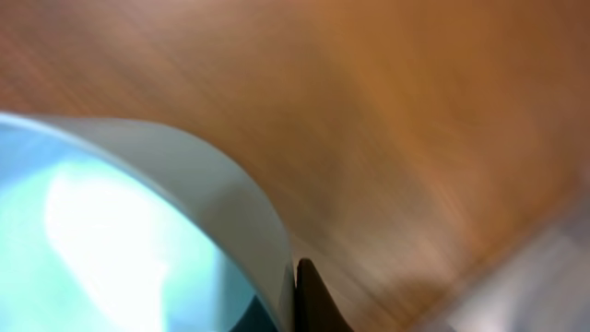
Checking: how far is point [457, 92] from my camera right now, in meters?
0.186 meters.
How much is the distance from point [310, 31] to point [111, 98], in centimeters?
11.0 centimeters.
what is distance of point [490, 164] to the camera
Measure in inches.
8.2 inches.
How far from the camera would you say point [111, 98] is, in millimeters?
154 millimeters.
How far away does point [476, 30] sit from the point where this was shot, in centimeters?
17.5 centimeters.
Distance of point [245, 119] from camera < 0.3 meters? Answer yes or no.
Yes.
